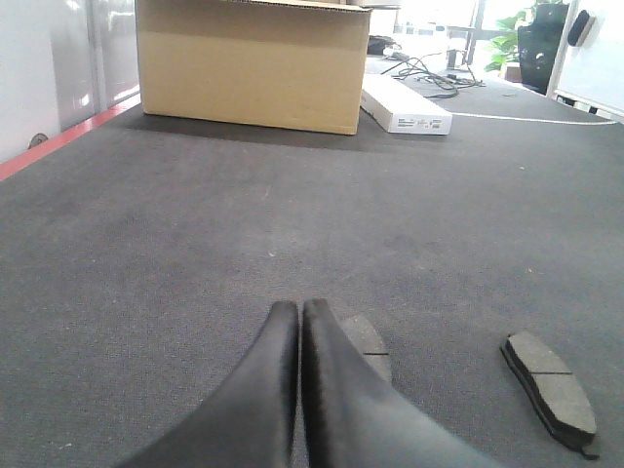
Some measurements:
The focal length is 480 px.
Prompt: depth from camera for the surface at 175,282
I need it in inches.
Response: Around 17.7 in.

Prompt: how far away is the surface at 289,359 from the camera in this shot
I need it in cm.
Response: 9.5 cm, roughly.

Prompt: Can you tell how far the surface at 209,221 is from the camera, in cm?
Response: Close to 57.3 cm.

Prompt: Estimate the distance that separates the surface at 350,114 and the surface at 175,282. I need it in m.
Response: Just about 0.646 m.

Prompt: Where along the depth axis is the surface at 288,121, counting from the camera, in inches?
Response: It's 39.8 in away.

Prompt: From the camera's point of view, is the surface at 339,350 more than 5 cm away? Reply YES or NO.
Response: YES.

